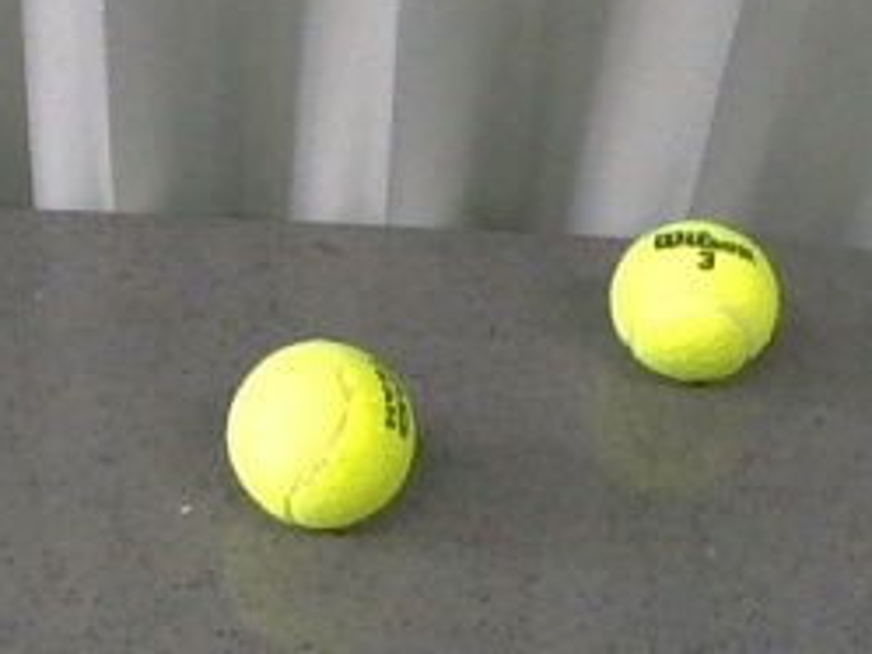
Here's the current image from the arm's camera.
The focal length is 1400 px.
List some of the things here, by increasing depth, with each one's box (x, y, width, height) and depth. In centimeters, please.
- yellow tennis ball: [228, 339, 189, 189], 48.2 cm
- yellow tennis ball: [609, 220, 172, 161], 57.4 cm

